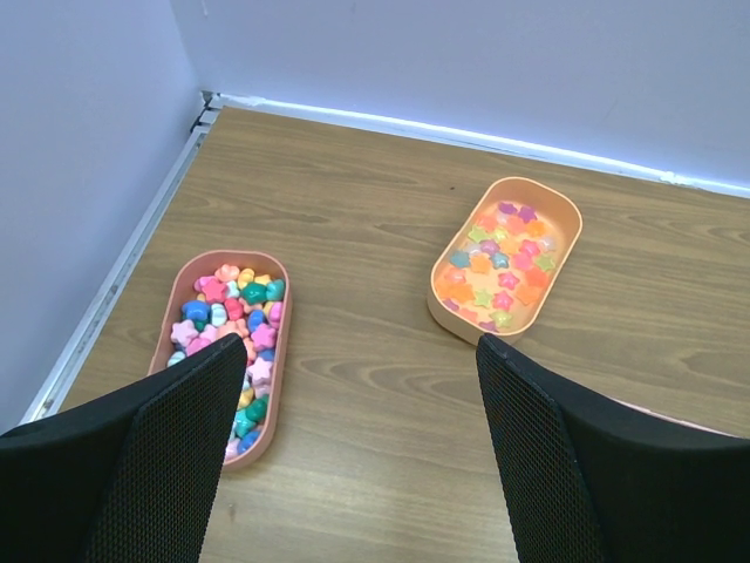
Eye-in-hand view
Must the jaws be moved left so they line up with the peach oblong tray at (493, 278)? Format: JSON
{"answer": false}
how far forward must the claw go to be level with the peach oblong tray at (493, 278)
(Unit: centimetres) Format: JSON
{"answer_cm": 22.6}
